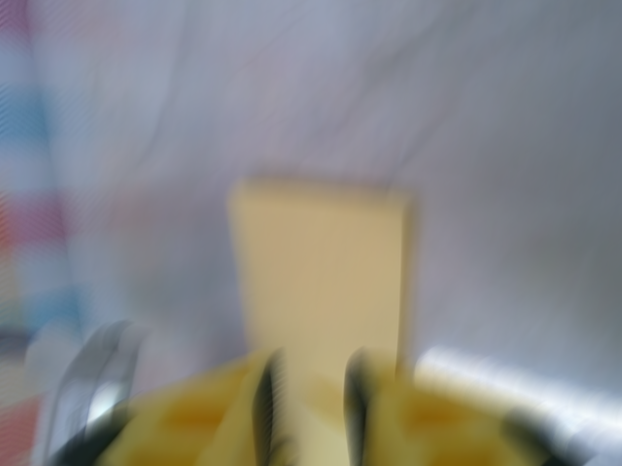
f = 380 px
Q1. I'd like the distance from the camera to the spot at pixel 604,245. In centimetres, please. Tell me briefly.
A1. The depth is 9.2 centimetres.

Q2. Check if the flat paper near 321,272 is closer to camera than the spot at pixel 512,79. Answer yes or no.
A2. no

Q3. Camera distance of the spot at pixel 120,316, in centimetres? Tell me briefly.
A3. Its depth is about 46.3 centimetres.

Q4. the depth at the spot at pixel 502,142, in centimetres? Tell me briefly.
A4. About 10.6 centimetres from the camera.

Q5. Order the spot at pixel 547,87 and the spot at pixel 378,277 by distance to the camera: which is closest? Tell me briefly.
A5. The spot at pixel 547,87 sits closer.

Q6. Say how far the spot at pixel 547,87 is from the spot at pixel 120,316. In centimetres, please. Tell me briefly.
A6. Straight line: 48.7 centimetres.

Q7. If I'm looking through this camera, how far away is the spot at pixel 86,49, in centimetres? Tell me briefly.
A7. It's roughly 39.8 centimetres from the lens.

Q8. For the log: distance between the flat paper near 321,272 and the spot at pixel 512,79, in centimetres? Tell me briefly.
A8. Around 10.4 centimetres.

